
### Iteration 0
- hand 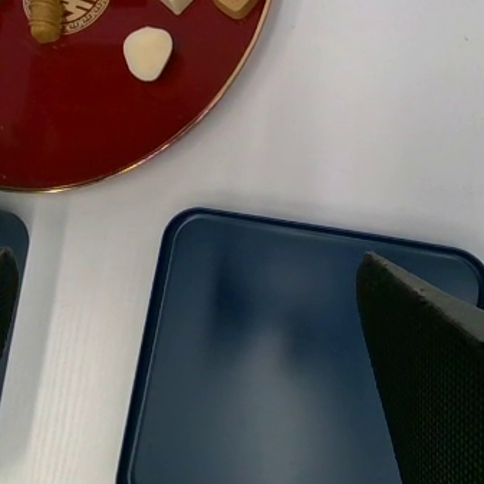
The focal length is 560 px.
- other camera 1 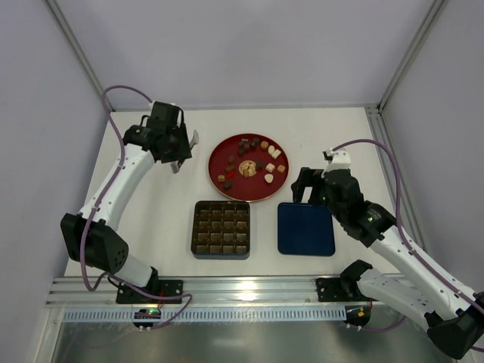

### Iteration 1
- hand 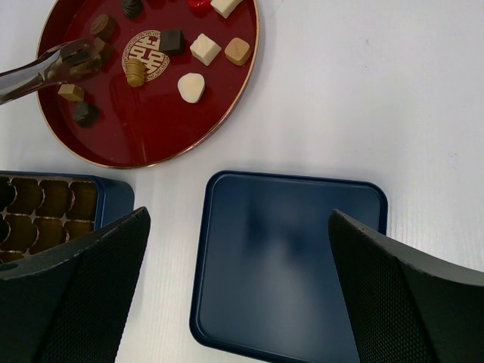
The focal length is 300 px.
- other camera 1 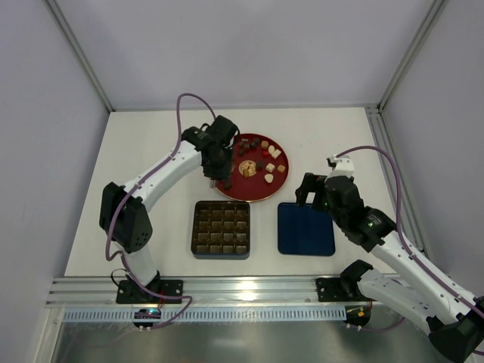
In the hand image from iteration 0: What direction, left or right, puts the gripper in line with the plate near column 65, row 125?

left

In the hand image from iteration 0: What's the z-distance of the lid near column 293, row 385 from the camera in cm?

approx. 31.9 centimeters

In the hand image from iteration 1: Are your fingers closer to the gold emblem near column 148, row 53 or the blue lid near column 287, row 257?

the blue lid

